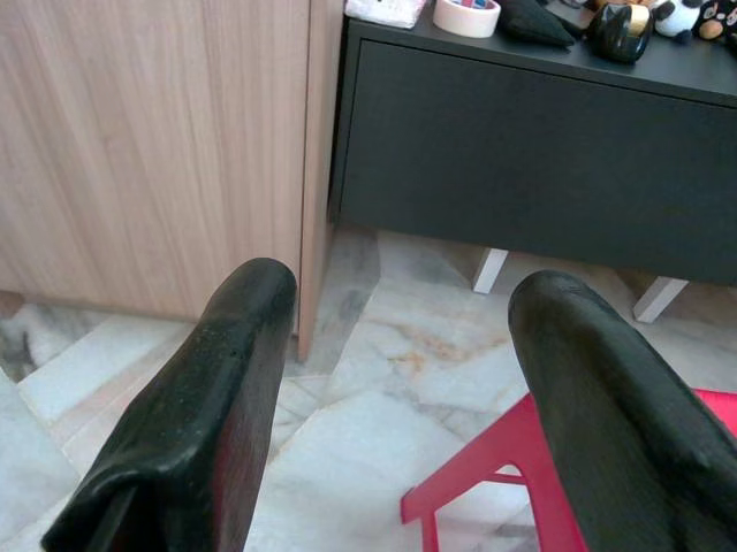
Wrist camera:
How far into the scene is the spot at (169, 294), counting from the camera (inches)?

About 30.6 in.

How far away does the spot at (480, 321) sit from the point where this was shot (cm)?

About 103.7 cm.

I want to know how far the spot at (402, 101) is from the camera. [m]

About 0.685 m.

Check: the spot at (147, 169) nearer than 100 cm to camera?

Yes.

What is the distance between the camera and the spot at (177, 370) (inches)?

About 2.5 in.

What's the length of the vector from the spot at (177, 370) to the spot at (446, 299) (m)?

About 1.022 m.

